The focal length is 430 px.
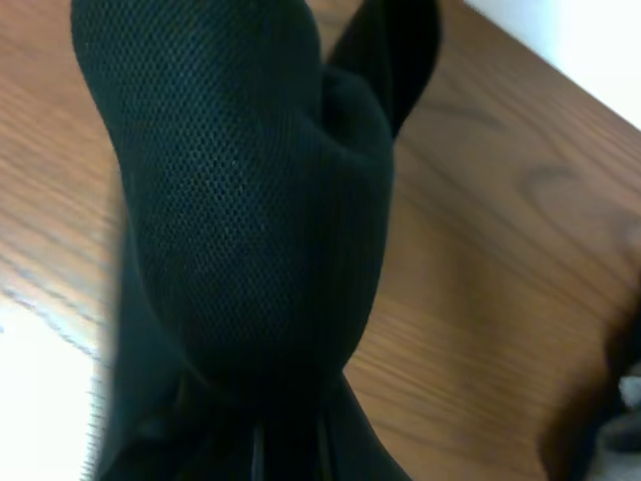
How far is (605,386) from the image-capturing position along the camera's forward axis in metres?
0.364

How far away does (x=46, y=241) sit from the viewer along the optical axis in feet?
0.810

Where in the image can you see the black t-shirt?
[246,227]

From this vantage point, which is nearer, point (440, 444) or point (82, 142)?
point (82, 142)

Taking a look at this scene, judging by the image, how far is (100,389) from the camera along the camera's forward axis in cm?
25.5

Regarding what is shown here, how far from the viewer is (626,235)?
0.371m

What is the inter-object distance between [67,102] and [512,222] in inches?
12.59

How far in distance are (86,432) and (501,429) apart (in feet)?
0.958

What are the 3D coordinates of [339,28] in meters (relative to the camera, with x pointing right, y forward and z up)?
(0.013, 0.299, 0.146)

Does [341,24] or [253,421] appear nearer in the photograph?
[253,421]

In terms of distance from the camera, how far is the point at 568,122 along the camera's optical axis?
1.164 feet

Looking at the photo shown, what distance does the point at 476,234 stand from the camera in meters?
0.331

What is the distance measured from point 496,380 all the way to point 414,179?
0.163 metres

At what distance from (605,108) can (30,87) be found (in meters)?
0.420

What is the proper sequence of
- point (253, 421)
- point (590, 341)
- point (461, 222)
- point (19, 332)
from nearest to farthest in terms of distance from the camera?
point (253, 421)
point (19, 332)
point (461, 222)
point (590, 341)

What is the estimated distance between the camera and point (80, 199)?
0.829 ft

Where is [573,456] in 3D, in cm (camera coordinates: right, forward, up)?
(19.8, 35.4, -17.0)

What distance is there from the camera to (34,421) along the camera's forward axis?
244 millimetres
